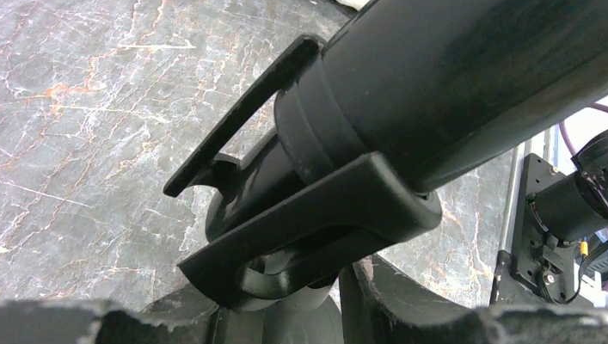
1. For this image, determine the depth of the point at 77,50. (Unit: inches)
It's 12.6 inches away.
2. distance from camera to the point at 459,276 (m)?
Roughly 0.334 metres from the viewpoint.
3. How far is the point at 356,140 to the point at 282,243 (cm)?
~2.3 centimetres
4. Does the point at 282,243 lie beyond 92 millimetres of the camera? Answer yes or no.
no
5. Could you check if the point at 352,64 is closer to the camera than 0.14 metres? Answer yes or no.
yes
